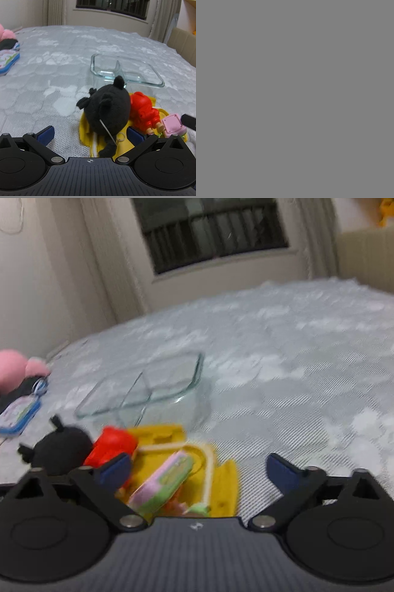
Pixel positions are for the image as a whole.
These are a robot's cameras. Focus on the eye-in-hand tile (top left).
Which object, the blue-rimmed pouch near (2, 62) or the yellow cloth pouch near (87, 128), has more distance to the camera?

blue-rimmed pouch

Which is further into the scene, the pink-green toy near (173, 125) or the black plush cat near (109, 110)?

pink-green toy

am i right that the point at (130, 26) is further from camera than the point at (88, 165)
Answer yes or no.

Yes.

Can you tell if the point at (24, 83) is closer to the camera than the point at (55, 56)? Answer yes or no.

Yes.

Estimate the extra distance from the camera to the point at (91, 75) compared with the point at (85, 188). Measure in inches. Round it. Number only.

11

